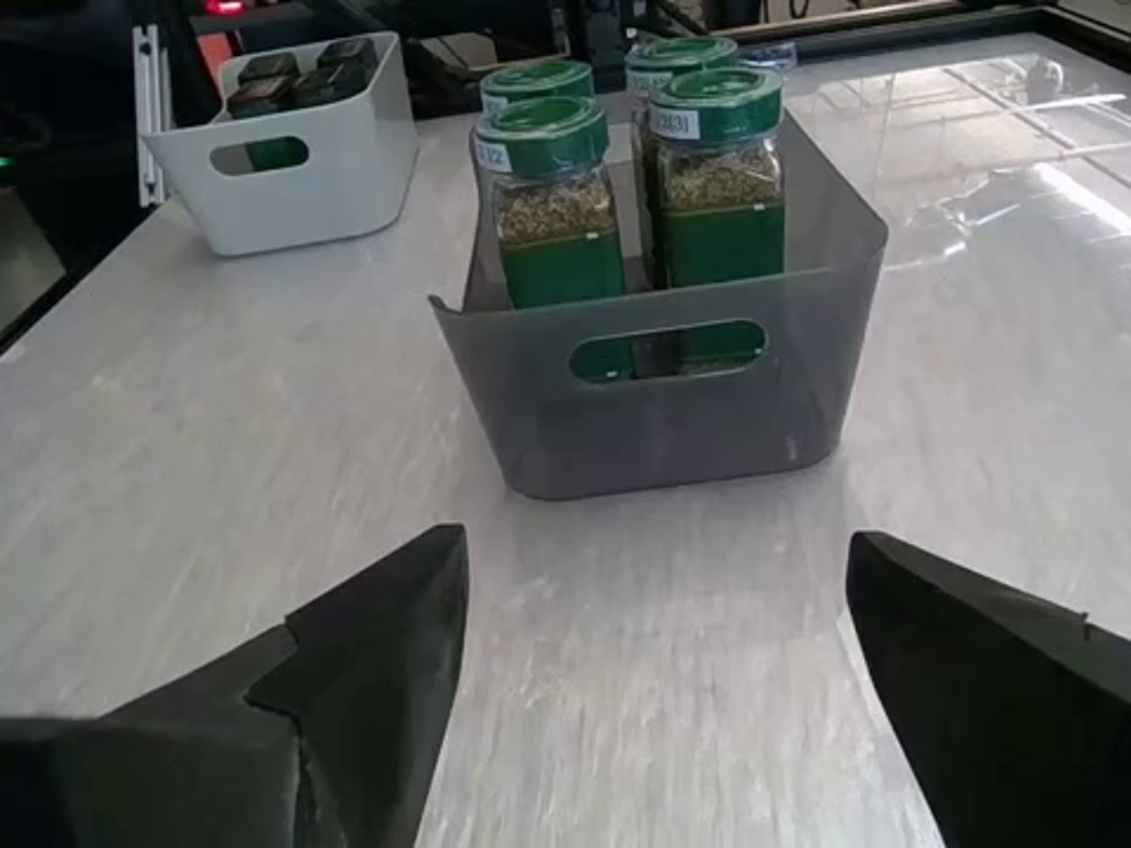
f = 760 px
Would a leftward swipe starting at the green-lidded spice jar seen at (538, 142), as seen by the camera, head toward the green lid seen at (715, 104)?
A. yes
B. no
Answer:
B
If someone said the green-lidded spice jar is to the right of the green lid in this photo, would they be wrong?
A. no
B. yes
Answer:
B
